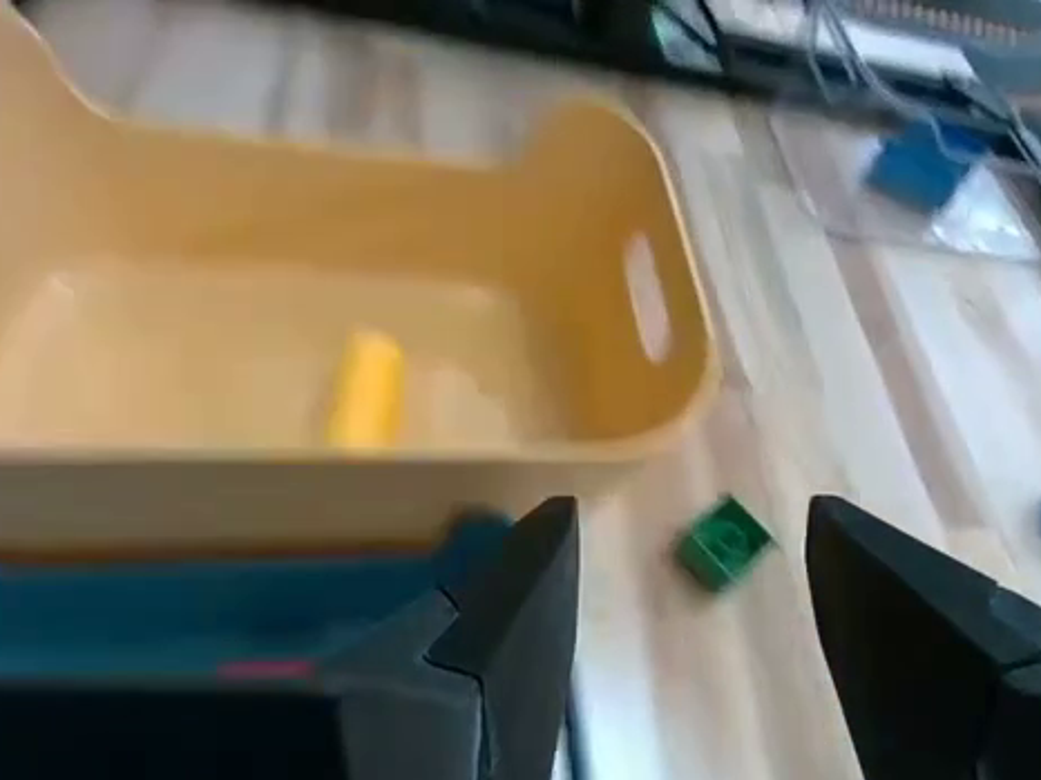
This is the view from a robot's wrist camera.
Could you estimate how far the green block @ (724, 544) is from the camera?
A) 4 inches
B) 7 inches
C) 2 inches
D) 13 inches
D) 13 inches

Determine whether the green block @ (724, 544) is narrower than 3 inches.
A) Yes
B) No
A) Yes

